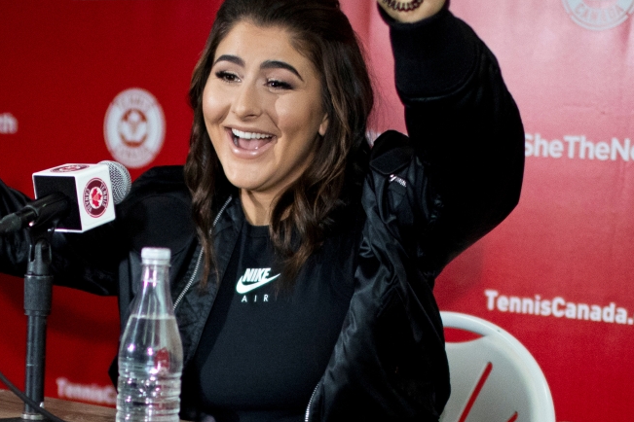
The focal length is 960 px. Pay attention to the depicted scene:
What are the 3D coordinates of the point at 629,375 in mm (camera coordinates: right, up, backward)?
(756, -400, -2394)

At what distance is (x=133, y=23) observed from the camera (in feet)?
9.59

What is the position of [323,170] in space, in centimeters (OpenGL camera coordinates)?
(1, 8, -181)

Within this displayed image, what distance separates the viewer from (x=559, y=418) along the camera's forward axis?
2.47 metres

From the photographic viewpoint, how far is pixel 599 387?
2427mm

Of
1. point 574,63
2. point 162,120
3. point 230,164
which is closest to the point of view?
point 230,164

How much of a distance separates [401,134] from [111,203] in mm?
643

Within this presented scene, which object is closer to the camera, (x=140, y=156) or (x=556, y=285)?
(x=556, y=285)

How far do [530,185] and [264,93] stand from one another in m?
1.00

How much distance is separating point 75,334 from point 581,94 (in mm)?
1696

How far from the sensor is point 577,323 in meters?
2.44

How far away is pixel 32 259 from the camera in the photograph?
115 cm

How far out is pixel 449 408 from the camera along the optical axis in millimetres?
1930

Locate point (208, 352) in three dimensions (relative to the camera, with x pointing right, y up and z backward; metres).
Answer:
(-0.19, -0.24, -1.65)

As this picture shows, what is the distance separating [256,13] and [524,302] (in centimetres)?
114

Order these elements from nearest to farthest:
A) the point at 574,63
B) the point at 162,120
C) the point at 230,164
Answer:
the point at 230,164
the point at 574,63
the point at 162,120

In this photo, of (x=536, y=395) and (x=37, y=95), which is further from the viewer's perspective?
(x=37, y=95)

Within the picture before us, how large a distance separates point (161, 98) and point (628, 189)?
1358 millimetres

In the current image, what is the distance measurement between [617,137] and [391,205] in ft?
3.26

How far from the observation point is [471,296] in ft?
8.43

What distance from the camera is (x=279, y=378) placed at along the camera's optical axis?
162 cm

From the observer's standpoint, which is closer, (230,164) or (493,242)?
(230,164)

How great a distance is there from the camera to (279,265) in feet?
5.67
